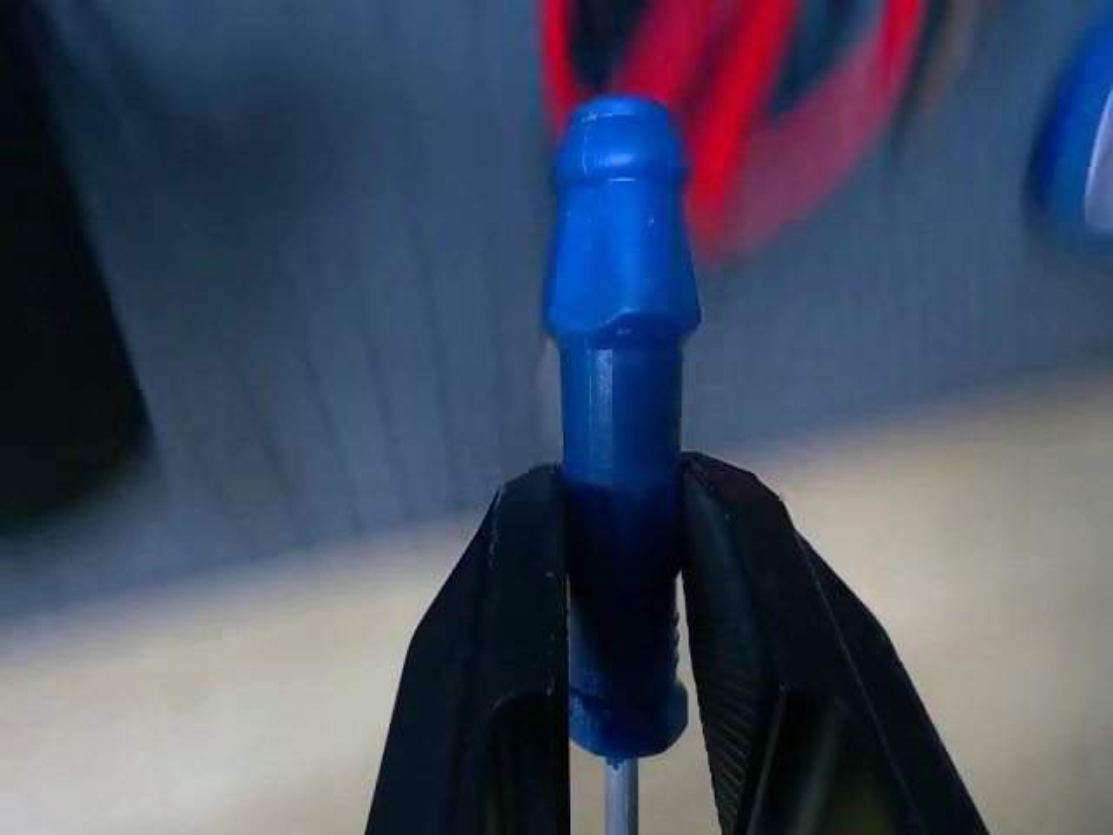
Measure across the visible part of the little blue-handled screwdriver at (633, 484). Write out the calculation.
Physical size ≈ 9.2 cm
Opposite edges: (609, 100), (650, 754)
Apparent size = √((650 - 609)² + (754 - 100)²) = 655 px
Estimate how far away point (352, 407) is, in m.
0.277
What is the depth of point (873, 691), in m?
0.061
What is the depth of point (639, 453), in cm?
8.8
